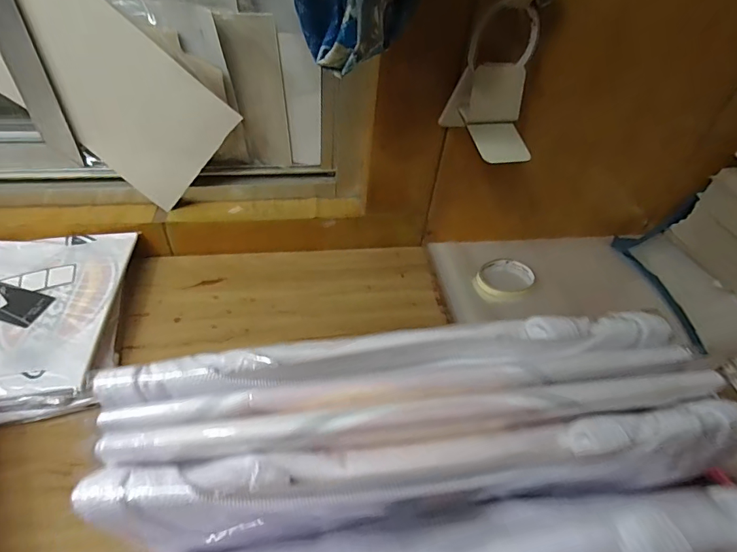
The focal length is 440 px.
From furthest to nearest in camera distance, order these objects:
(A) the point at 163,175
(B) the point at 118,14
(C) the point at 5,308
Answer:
(A) the point at 163,175 > (C) the point at 5,308 > (B) the point at 118,14

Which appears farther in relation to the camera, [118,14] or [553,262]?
[553,262]

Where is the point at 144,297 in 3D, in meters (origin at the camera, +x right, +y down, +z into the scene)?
(-0.317, 0.030, 0.605)

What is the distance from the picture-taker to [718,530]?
16.3cm

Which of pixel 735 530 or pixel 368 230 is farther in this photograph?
pixel 368 230

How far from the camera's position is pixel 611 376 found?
20.5 cm

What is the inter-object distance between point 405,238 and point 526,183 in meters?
0.202

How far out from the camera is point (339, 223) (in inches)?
26.78

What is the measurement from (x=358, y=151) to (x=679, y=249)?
570 mm

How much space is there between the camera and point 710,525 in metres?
0.164

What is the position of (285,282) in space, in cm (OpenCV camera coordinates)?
(-12.6, 1.0, 65.1)

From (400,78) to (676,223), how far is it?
21.90 inches

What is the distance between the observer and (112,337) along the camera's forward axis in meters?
0.532

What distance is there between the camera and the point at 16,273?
22.60 inches

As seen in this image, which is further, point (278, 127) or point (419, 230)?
point (419, 230)

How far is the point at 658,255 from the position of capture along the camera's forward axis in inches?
31.04

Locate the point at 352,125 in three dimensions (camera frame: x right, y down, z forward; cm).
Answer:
(-2.3, -21.8, 62.4)

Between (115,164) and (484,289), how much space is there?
1.903 ft

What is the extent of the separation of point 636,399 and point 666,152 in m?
0.680

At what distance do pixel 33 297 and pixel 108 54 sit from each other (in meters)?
0.319

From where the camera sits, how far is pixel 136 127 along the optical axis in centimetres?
57.6

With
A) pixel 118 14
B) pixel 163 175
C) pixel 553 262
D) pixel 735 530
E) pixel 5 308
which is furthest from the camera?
pixel 553 262

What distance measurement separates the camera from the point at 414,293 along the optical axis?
662 mm
